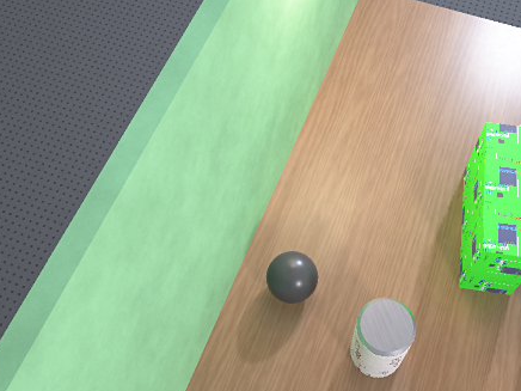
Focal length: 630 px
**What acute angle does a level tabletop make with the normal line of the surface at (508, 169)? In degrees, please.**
90

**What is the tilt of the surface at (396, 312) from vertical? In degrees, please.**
90

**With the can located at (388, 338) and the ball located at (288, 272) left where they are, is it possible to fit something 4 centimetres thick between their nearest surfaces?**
Yep

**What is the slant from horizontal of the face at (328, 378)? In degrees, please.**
0

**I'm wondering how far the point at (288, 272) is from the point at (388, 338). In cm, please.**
16

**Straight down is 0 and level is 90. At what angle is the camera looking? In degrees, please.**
27

